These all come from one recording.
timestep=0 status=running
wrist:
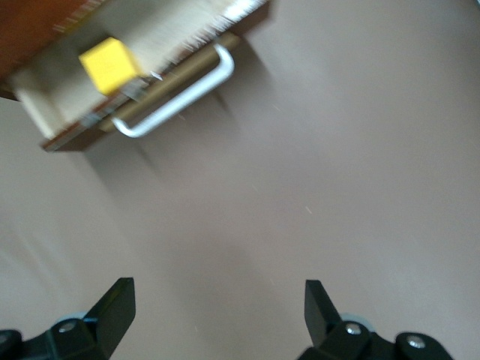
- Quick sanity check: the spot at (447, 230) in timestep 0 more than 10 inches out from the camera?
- yes
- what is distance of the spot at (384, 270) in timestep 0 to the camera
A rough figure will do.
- 20 inches
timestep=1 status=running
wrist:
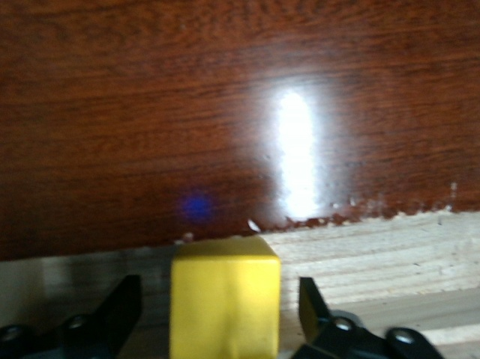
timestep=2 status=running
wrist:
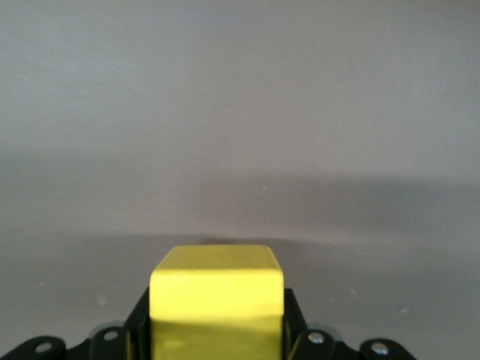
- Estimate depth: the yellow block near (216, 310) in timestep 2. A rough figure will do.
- 5 inches
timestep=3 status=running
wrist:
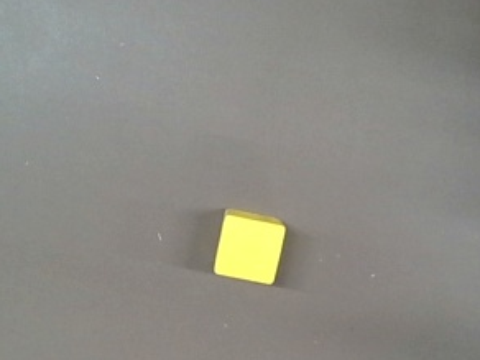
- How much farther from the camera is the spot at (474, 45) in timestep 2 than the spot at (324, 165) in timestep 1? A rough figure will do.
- 4 inches
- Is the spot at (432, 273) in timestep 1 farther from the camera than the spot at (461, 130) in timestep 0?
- no
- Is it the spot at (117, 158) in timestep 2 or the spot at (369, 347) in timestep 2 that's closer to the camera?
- the spot at (369, 347) in timestep 2
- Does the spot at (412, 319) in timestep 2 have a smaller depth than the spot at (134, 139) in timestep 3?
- yes
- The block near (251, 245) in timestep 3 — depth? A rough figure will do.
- 20 inches
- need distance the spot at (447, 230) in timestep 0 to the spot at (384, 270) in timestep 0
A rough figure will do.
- 5 inches
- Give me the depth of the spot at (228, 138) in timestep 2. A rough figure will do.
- 8 inches
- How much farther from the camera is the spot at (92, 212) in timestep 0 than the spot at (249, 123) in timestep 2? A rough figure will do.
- 13 inches
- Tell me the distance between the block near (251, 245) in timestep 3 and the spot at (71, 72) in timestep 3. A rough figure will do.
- 8 inches
